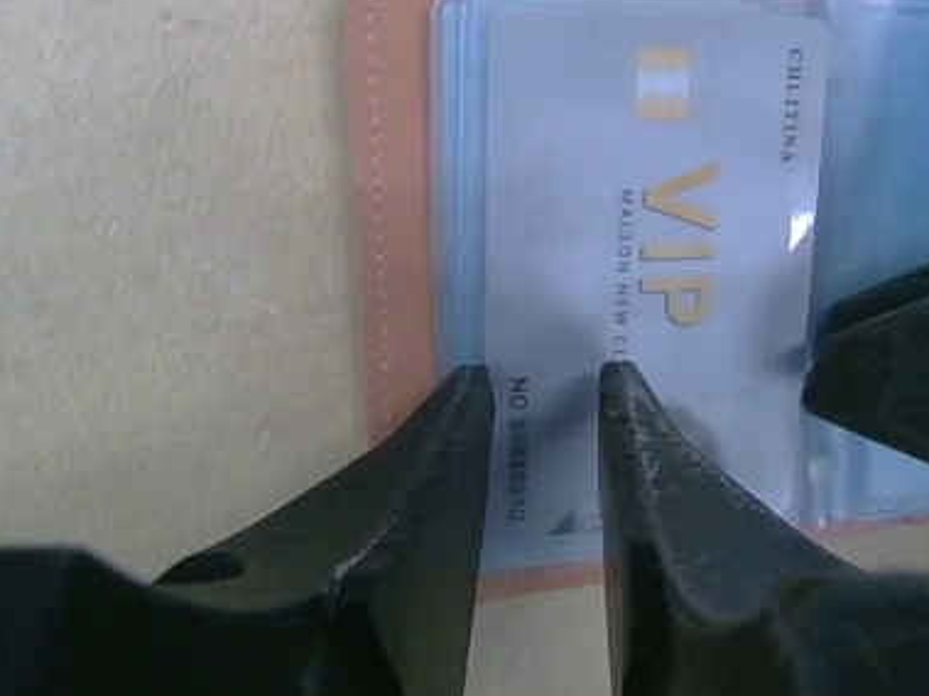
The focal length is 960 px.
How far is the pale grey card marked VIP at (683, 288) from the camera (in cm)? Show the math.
True size ≈ 5.7 cm
Endpoints: (485, 286), (806, 290)
Size in the image = √((806 − 485)² + (290 − 286)²) = 321 px
Distance from the camera = focal length × true size / size in the image = 960 × 5.7 / 321 = 17.0 cm
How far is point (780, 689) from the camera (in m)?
0.032
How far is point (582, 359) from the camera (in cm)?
15.9
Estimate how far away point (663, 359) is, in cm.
16.2
